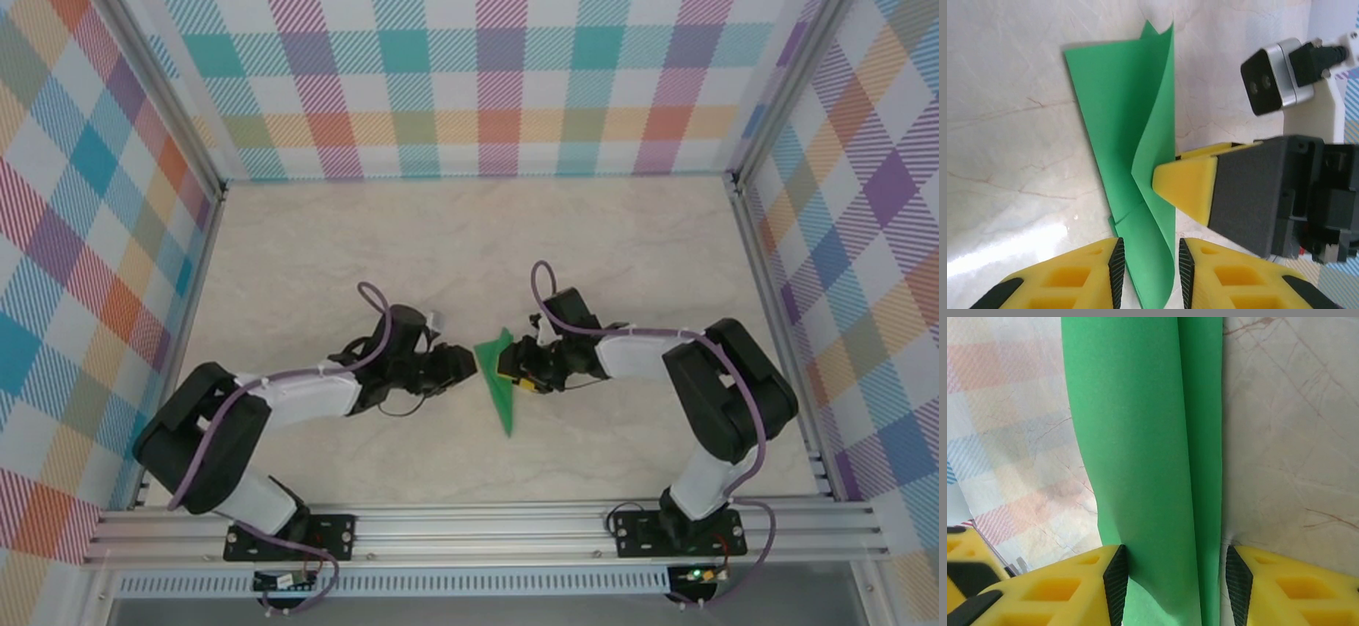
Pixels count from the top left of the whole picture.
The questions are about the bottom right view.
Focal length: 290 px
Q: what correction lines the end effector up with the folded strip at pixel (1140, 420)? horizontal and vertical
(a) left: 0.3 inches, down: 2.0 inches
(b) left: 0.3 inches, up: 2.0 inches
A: b
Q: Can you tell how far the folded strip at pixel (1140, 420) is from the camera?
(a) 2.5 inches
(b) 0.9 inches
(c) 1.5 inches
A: a
